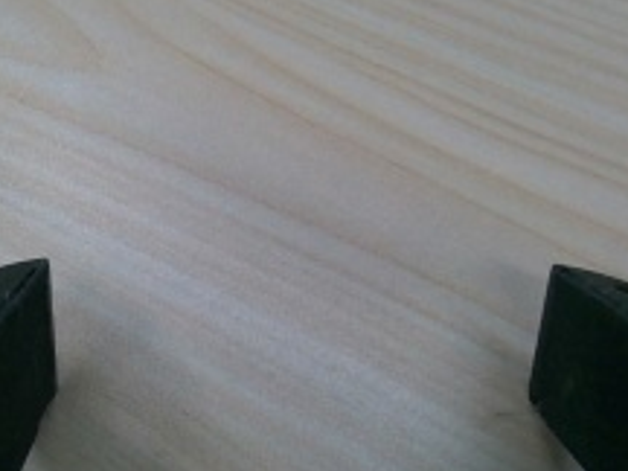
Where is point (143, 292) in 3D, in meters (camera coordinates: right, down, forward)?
(-0.030, 0.010, 0.109)

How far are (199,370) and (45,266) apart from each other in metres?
0.03

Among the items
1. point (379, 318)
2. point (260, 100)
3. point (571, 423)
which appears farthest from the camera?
point (260, 100)

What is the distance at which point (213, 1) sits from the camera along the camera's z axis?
0.15 meters

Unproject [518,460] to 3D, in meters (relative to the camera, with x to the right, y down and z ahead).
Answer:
(0.032, 0.035, 0.102)

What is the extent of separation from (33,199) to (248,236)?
1.66 inches

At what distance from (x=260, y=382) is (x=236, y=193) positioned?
1.48 inches

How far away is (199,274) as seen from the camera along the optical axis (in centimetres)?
11.2

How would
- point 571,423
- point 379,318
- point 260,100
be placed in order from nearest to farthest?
point 571,423, point 379,318, point 260,100

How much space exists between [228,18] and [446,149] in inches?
2.29

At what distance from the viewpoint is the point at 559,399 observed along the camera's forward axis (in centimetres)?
8.9

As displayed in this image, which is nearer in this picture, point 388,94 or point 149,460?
point 149,460

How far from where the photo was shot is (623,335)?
0.08 m

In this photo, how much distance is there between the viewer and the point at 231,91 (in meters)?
0.14

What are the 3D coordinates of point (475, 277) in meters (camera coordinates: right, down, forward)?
(0.029, 0.008, 0.119)

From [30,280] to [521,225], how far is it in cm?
9.0

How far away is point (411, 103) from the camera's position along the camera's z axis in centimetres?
13.8

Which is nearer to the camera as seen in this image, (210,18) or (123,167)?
(123,167)

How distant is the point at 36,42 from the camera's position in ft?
0.45

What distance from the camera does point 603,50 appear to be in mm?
152

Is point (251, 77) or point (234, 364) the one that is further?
point (251, 77)

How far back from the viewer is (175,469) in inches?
3.73

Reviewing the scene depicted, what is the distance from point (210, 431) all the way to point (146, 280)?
29 mm
